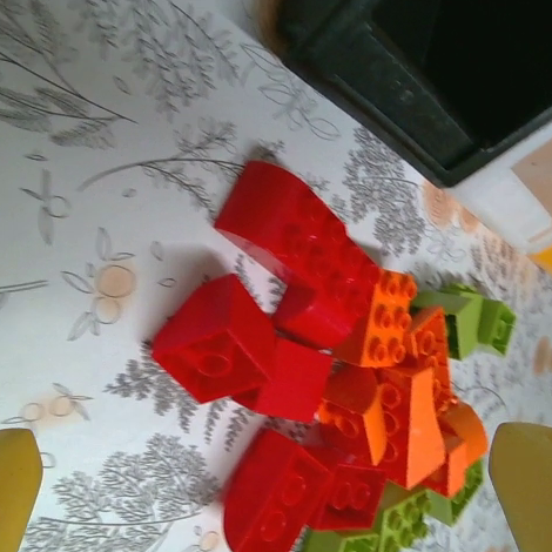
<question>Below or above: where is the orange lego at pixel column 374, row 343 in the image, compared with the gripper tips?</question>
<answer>above</answer>
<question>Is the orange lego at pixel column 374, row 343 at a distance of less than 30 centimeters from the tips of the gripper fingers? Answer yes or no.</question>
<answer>yes</answer>
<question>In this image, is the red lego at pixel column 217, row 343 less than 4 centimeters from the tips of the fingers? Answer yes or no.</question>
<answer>no</answer>
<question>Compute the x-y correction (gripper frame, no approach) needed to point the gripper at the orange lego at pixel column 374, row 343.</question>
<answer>right: 5.4 centimeters, down: 5.1 centimeters</answer>
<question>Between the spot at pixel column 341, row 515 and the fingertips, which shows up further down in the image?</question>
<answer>the spot at pixel column 341, row 515</answer>
